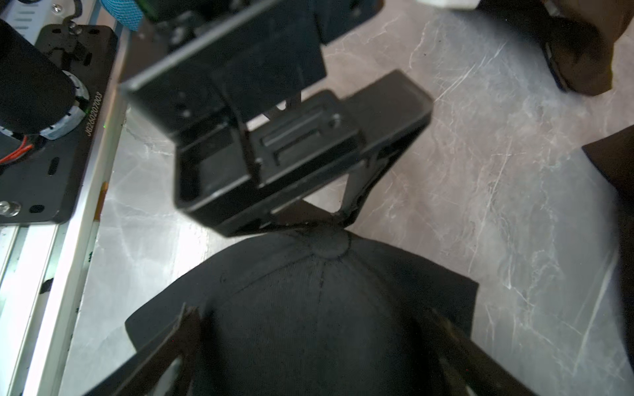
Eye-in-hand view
Please compute the straight-line distance between the point at column 76, row 15 and the point at column 431, row 73. Use m. Just the number.
0.390

What distance is the point at column 63, row 323 from the camera at? Use m. Just the number.
0.163

Is the point at column 76, row 15 more than 0.11 metres from where the picture was taken?
yes

From where the camera sits, does the point at column 524, row 300 lie nearer than the point at column 544, row 76?
yes

I'd like to know the distance between the point at column 63, row 323 and the point at column 48, row 342. Use m. Just the number.
0.013

